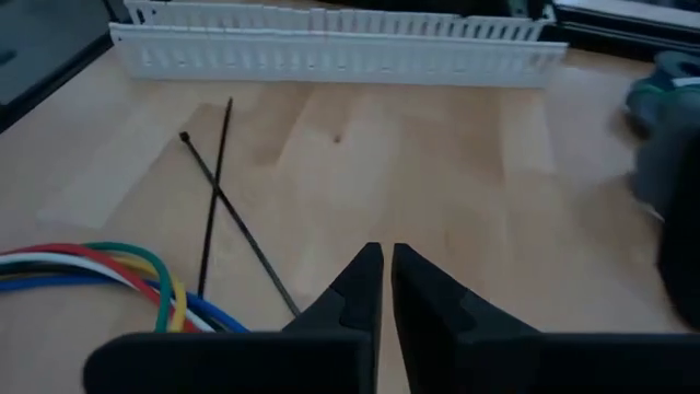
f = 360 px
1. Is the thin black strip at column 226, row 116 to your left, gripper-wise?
Yes
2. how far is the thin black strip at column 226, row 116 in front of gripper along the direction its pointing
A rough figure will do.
Approx. 21 centimeters.
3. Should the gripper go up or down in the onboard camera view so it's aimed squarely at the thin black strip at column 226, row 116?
Looks like up.
